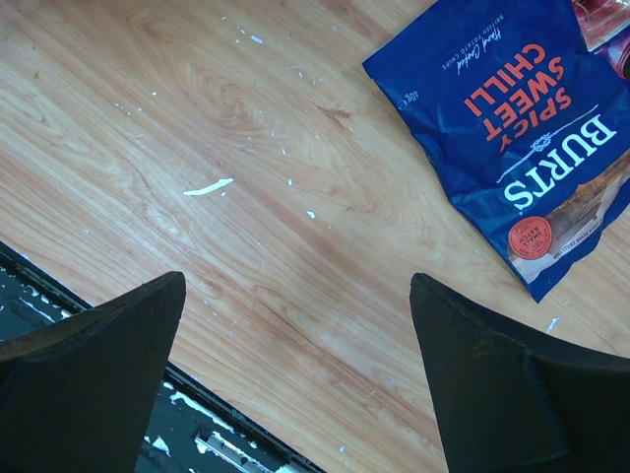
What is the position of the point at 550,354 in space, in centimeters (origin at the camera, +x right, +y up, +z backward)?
(4.6, -2.3, -7.3)

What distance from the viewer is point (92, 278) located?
0.254m

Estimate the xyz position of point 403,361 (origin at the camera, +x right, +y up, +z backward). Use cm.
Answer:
(6.3, -8.9, -26.6)

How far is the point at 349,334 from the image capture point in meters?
0.264

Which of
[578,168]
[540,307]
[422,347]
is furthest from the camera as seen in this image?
[540,307]

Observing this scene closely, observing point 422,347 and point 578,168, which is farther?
point 578,168

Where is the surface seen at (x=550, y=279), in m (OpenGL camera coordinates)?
(0.165, -0.031, -0.262)

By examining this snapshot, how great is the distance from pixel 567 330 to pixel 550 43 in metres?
0.194

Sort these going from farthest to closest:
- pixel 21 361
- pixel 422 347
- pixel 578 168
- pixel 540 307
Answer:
1. pixel 540 307
2. pixel 578 168
3. pixel 422 347
4. pixel 21 361

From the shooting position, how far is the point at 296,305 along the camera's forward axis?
10.32 inches

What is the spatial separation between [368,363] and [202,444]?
12.6 centimetres

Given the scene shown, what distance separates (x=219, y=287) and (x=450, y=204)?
170 mm

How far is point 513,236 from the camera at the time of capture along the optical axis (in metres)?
0.256

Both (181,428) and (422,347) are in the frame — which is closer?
(422,347)

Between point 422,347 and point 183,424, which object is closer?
point 422,347

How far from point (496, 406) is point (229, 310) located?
0.202 metres

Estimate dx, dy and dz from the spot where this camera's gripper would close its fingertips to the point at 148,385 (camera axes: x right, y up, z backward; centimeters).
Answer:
(-4.4, -2.7, 3.1)

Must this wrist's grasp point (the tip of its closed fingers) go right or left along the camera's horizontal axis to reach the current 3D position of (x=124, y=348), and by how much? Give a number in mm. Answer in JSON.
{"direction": "left", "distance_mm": 44}

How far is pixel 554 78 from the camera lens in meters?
0.224

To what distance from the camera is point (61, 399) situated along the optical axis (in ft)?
0.253

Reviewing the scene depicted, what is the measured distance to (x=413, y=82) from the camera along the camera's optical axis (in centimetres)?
22.0

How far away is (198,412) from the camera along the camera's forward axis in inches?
10.17

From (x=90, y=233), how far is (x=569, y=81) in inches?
12.52

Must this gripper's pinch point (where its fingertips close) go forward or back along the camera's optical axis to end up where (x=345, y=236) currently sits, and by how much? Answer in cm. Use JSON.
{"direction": "forward", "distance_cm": 11.5}

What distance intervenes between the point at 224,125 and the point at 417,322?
18.7 cm

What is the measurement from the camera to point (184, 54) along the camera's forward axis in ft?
0.845

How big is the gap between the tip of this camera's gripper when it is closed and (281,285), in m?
0.114
